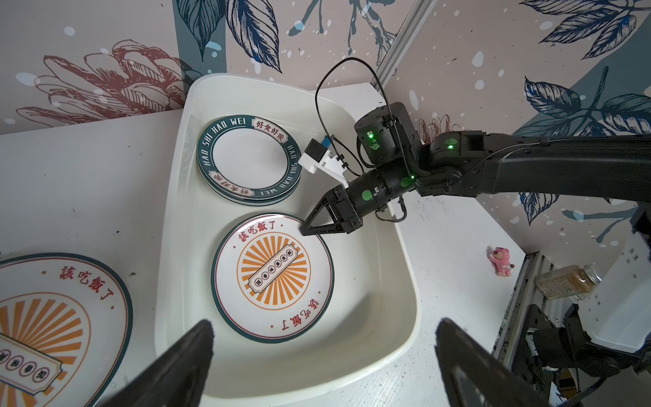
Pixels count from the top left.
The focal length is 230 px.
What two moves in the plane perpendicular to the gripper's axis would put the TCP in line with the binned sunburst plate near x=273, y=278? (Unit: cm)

Left by 7.3 centimeters / down by 16.9 centimeters

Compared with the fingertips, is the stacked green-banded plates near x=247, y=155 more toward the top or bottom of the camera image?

Top

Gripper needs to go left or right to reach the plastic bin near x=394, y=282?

Right

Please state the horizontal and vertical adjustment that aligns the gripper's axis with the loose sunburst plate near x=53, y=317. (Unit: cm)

Left by 28.8 centimeters / down by 12.9 centimeters

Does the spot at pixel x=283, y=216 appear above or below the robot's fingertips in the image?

Above

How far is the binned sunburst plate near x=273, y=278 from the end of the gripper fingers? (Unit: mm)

271 millimeters

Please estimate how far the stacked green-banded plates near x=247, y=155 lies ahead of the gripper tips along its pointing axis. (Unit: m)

0.355 meters

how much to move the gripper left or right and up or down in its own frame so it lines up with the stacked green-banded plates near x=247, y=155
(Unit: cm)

Left by 13.8 centimeters / down by 3.6 centimeters

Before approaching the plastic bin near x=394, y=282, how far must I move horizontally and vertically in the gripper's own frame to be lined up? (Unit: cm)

Right by 11.6 centimeters / down by 18.8 centimeters

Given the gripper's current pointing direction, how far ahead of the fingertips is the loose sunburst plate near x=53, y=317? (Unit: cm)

10.8 centimeters

